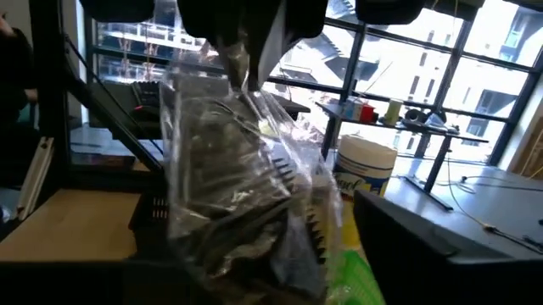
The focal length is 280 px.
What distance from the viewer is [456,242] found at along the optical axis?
0.063m

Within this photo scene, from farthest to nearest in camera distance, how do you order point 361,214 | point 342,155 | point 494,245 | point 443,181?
point 443,181
point 494,245
point 342,155
point 361,214

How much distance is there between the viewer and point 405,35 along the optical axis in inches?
139.00

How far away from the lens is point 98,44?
2900mm

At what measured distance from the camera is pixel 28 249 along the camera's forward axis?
0.391m

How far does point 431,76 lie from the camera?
3756mm

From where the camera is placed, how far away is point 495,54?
3876 millimetres

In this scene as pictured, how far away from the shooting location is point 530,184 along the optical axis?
4.063 m

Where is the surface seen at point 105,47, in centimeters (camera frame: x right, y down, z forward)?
(-183.6, -112.9, 292.0)

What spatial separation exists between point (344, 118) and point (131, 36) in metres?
2.426

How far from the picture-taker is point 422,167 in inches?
143.91

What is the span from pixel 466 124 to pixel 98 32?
503.4 centimetres

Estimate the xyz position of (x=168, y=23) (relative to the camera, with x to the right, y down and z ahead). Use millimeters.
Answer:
(-1168, -1401, 2943)

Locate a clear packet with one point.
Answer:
(238, 170)

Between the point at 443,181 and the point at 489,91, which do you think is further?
the point at 489,91

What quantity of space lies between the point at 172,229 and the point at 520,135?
18.440 feet

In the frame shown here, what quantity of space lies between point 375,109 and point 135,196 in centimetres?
213.1

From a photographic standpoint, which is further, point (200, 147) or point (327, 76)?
point (327, 76)
